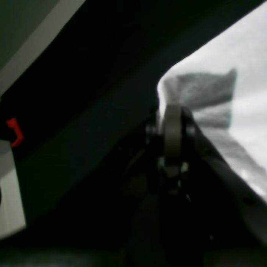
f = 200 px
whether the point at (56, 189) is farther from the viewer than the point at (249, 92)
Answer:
yes
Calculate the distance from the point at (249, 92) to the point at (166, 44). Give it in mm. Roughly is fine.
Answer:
approximately 118 millimetres
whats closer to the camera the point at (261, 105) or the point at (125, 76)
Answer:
the point at (261, 105)
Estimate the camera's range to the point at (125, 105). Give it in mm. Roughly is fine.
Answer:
approximately 265 millimetres
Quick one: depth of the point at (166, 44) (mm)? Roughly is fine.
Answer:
approximately 233 millimetres
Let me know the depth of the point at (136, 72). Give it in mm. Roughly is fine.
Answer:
approximately 259 millimetres
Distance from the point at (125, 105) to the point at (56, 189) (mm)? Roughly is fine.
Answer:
approximately 178 millimetres
